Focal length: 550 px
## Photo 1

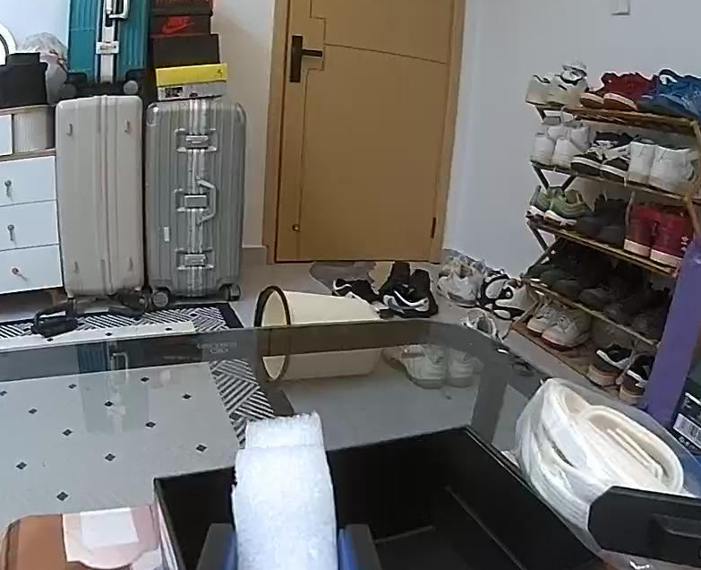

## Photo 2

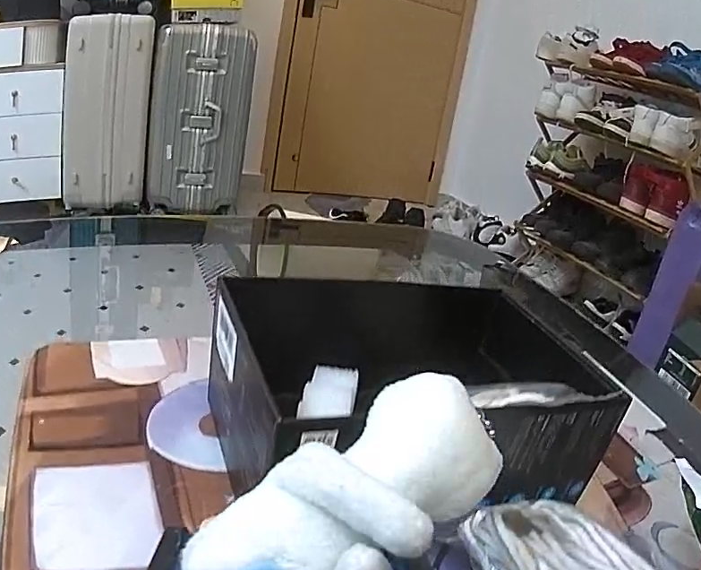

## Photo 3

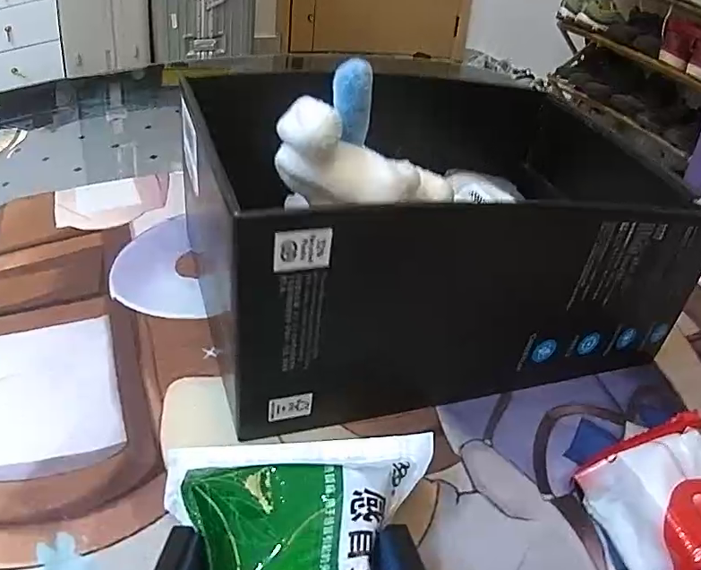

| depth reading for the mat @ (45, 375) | 0.16 metres. |
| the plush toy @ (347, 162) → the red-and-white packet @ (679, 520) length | 0.13 metres. |
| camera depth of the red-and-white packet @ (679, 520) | 0.12 metres. |
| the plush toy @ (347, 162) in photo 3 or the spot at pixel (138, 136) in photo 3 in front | The plush toy @ (347, 162) in photo 3. |
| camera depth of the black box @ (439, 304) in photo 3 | 0.14 metres. |
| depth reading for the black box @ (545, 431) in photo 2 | 0.22 metres. |
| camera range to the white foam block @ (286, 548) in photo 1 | 0.10 metres. |
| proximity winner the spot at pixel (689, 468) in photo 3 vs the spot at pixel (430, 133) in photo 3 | The spot at pixel (689, 468) in photo 3. |
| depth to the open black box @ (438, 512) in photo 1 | 0.29 metres. |
